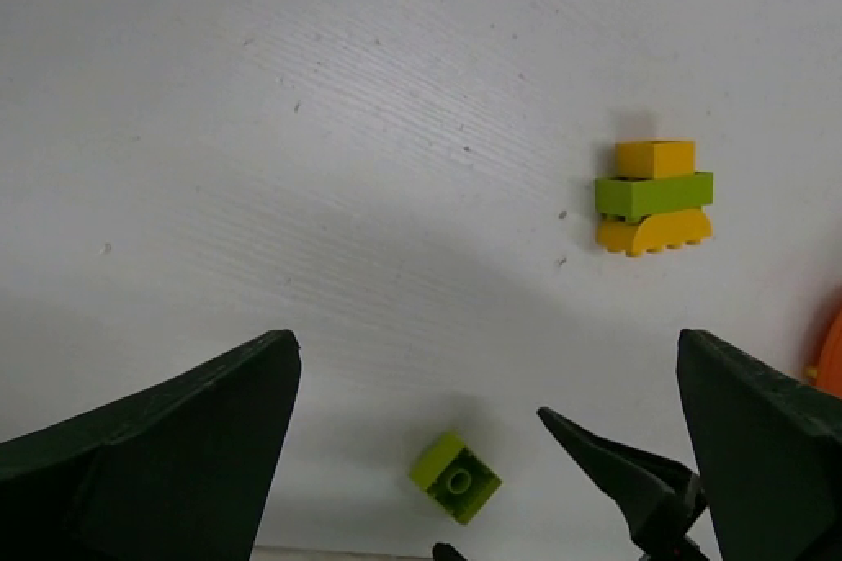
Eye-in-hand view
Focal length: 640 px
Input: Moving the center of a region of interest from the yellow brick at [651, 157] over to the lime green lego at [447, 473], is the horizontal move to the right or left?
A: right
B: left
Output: B
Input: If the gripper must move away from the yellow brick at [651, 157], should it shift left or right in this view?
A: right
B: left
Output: B
